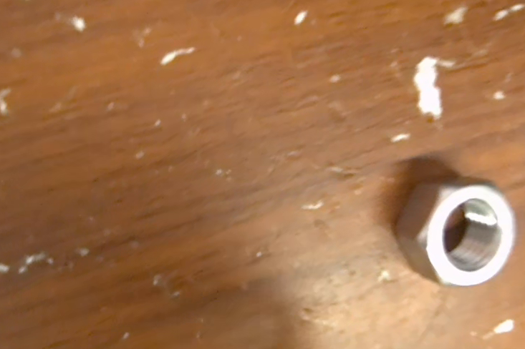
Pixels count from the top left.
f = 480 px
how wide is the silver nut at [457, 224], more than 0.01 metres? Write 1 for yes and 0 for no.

1

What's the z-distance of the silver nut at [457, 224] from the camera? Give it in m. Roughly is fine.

0.13

